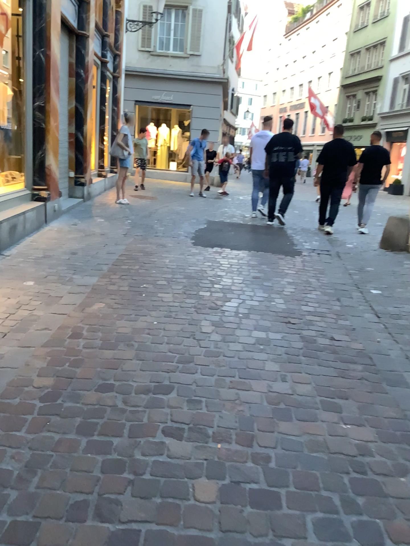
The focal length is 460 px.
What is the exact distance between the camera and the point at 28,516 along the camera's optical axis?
4.86ft

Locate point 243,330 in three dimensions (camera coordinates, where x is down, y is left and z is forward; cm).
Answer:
(43, -27, 310)

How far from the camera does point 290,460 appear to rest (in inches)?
72.0

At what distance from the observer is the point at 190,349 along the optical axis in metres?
2.76

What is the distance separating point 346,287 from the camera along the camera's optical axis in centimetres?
436

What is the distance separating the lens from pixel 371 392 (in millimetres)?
2438

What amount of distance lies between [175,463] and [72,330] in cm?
143

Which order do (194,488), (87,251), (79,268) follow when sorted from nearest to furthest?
(194,488) < (79,268) < (87,251)

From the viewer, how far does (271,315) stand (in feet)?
11.2

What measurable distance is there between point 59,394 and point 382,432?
1517mm

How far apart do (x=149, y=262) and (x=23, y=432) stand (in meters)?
2.86

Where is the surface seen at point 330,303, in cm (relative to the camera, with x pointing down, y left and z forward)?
(30, -107, 386)

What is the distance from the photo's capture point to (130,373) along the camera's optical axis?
244 cm

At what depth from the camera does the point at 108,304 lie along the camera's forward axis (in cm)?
343

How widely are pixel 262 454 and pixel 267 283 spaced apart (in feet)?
8.06

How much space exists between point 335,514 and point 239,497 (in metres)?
0.33

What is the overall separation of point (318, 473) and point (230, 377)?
782 mm

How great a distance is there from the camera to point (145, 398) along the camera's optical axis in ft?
7.22

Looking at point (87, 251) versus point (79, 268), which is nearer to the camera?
point (79, 268)

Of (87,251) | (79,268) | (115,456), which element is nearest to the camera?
(115,456)

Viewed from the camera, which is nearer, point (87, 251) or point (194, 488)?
point (194, 488)

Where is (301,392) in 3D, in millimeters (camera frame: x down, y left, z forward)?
(649, -501, 2361)

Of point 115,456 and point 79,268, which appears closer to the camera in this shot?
point 115,456
